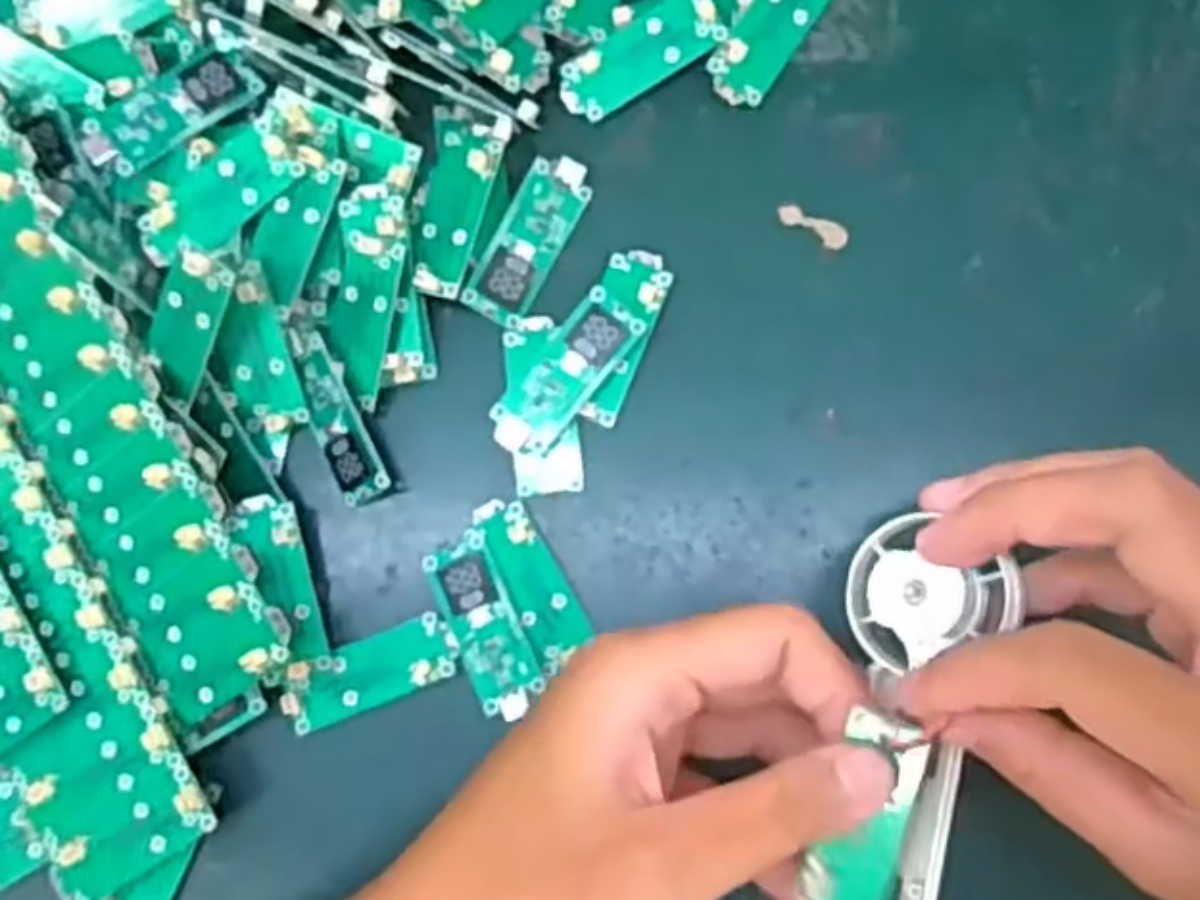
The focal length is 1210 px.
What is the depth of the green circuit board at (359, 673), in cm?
33.8
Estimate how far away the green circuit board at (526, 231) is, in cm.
35.2
